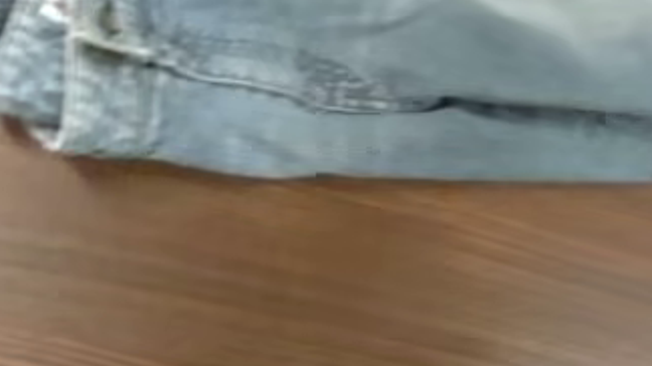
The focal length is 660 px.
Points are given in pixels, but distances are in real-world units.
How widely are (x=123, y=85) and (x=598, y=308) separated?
32.6 centimetres

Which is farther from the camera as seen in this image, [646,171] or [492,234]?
[646,171]

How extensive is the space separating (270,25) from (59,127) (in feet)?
0.439

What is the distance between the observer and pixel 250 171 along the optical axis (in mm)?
374

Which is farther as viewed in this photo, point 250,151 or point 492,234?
point 492,234

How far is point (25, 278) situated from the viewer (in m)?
0.348

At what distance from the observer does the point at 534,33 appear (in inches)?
18.29

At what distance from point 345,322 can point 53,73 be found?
21.1cm

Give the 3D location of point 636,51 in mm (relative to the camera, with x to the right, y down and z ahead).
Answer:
(229, -97, 482)

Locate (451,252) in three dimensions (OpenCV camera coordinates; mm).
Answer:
(79, 44, 412)

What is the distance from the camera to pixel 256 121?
1.209ft

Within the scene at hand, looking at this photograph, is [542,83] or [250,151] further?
[542,83]

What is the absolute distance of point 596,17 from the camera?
0.481 m

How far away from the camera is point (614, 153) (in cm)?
45.0

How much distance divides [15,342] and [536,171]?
1.060 ft

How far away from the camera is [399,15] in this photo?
0.407 m

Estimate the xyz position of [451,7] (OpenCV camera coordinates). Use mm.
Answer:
(79, -111, 413)

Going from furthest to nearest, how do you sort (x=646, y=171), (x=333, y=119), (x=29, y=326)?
(x=646, y=171), (x=333, y=119), (x=29, y=326)

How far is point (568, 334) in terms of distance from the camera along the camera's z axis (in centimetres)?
41.9

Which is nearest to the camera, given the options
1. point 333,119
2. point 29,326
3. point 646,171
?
point 29,326

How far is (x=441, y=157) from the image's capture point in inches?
15.76

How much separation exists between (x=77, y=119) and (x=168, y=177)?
73 mm

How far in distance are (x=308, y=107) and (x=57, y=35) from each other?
0.140 meters
